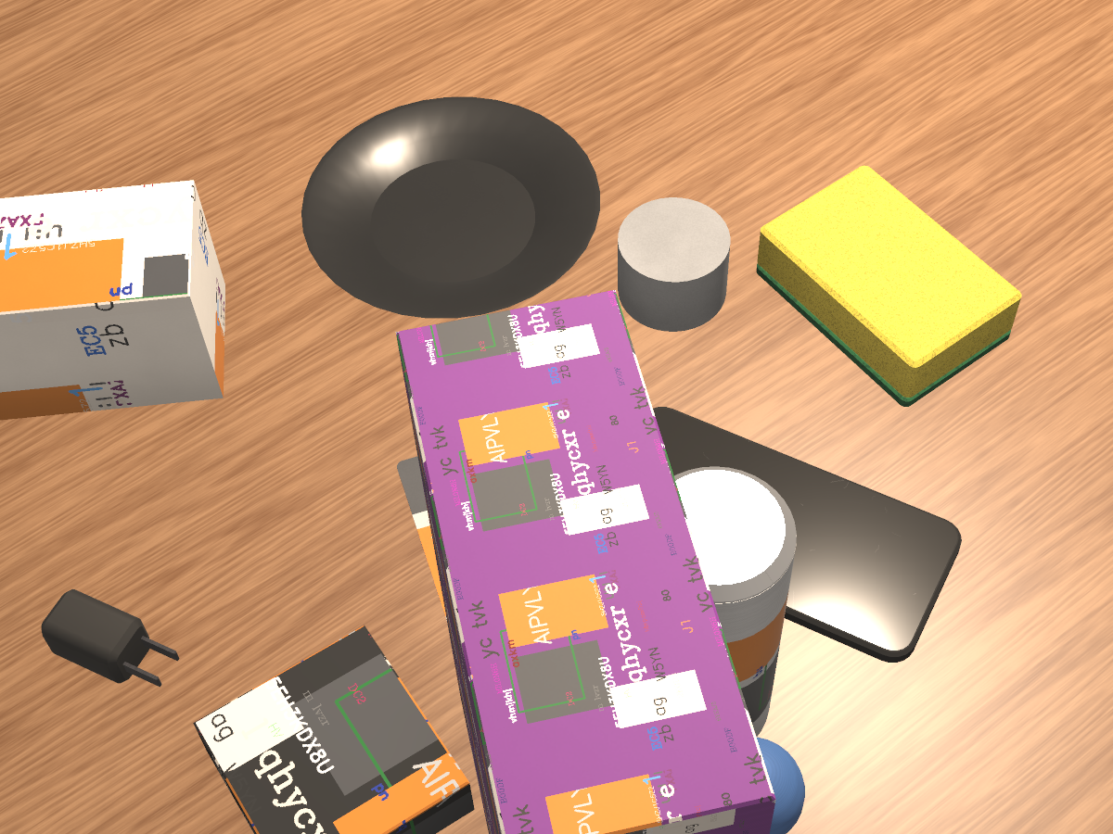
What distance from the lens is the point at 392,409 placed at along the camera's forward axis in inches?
29.72

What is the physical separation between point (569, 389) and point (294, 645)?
0.269 metres

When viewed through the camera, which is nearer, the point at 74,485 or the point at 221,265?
the point at 74,485

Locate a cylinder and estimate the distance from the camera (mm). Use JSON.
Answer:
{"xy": [672, 264], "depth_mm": 752}

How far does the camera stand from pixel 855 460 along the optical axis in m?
0.731

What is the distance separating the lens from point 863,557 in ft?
2.274

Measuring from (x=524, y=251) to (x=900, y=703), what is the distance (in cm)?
28.0

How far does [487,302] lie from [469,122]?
119 mm

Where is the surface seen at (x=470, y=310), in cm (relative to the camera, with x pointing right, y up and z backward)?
(-3.9, 4.9, -76.6)

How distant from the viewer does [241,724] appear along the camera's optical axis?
0.638m

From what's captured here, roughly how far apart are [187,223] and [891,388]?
317 millimetres

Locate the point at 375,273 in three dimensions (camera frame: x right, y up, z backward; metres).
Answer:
(-0.085, 0.067, -0.788)

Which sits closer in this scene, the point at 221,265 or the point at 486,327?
the point at 486,327

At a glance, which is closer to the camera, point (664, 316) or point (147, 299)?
point (147, 299)

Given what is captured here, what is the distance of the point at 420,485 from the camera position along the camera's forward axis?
73.0cm

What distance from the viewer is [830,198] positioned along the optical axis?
0.777 meters

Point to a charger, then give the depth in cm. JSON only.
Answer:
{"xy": [100, 638], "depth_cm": 66.5}

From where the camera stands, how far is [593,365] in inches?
18.45

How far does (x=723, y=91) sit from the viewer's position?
866 millimetres
